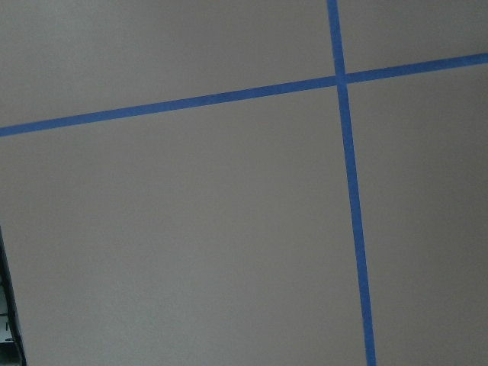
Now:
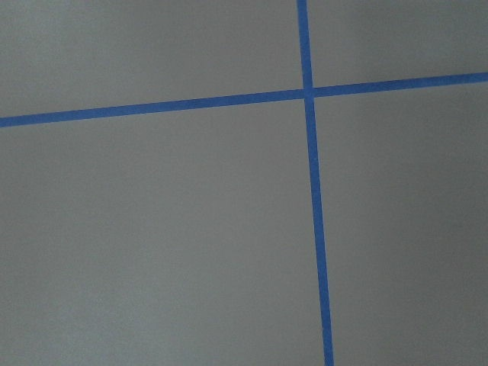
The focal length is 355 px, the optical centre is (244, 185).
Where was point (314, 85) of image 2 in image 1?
[346, 71]
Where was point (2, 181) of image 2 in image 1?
[43, 182]
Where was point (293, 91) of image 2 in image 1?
[325, 78]
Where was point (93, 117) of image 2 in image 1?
[126, 116]
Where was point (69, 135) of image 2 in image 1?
[103, 135]
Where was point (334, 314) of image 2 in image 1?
[374, 305]
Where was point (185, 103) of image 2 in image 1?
[215, 97]
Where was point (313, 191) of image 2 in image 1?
[349, 180]
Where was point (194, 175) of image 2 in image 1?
[227, 169]
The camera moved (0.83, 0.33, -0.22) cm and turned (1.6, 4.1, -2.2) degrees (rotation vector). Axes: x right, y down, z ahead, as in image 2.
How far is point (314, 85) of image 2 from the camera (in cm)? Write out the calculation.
In image 1: (346, 71)
Lens distortion: small
Without the rotation = (346, 71) rotated by (-1.6, -4.1, 2.2) degrees = (322, 87)
Parallax in x = 322 - 314 = 8 px, too small to triangulate
Depth by eye ≈ 36.3 cm
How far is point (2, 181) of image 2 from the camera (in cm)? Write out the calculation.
In image 1: (43, 182)
Lens distortion: small
Without the rotation = (43, 182) rotated by (-1.6, -4.1, 2.2) degrees = (8, 183)
Parallax in x = 8 - 2 = 6 px, too small to triangulate
Depth by eye ≈ 37.8 cm
